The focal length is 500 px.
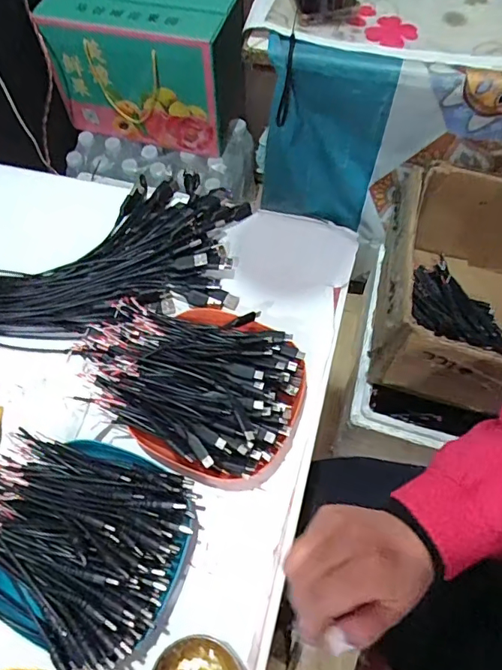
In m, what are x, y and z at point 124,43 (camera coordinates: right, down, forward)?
(-0.208, -0.475, 0.790)

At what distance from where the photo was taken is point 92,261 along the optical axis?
488 millimetres

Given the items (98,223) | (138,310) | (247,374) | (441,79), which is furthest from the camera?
(98,223)

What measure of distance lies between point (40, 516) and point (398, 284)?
481 mm

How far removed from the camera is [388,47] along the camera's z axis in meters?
0.637

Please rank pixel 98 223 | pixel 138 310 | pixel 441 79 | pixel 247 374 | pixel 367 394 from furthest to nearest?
1. pixel 98 223
2. pixel 367 394
3. pixel 441 79
4. pixel 138 310
5. pixel 247 374

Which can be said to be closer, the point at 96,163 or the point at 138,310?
the point at 138,310

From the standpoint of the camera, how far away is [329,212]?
886 millimetres

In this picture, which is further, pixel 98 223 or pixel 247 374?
pixel 98 223

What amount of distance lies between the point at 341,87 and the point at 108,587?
62.3 cm

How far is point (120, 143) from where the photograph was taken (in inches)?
38.65

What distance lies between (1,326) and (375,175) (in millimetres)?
597

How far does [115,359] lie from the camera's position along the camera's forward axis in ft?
1.320

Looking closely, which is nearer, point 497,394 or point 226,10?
point 497,394

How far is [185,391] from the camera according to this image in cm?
39.1

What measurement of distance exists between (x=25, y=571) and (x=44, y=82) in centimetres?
83.0

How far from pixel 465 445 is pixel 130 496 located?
262mm

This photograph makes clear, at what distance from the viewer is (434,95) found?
25.21 inches

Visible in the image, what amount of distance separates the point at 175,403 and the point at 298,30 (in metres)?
0.523

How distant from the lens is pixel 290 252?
0.512 m

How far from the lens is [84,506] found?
14.21 inches

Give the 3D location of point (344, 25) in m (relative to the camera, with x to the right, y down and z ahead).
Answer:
(0.117, -0.394, 0.636)

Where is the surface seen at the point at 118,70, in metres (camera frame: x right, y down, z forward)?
(-0.230, -0.458, 0.837)
